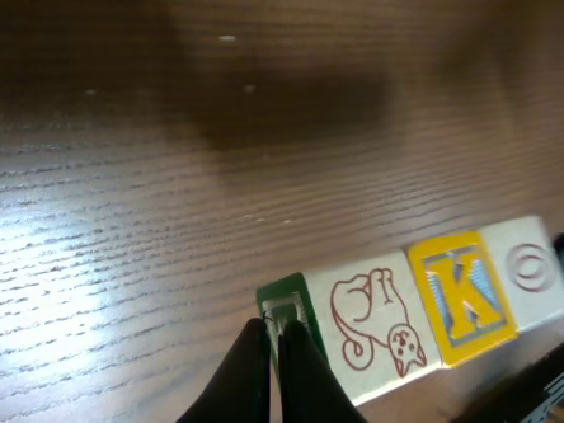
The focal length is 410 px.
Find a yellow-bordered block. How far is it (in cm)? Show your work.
Position in the image: (466, 304)
Endpoints: (443, 236), (482, 351)
Apparent size = sqrt((482 - 443)^2 + (351 - 236)^2) = 121 px
Actual size: about 2.8 cm
Depth = focal length * actual size / apparent size = 410 * 2.8 / 121 = 9.5 cm
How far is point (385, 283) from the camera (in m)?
0.088
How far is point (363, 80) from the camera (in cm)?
16.4
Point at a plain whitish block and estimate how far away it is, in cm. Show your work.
Position in the image: (517, 239)
Endpoints: (509, 221), (548, 322)
Apparent size = sqrt((548 - 509)^2 + (322 - 221)^2) = 108 px
Actual size: about 3.0 cm
Depth = focal length * actual size / apparent size = 410 * 3.0 / 108 = 11.4 cm
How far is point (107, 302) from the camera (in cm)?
13.7
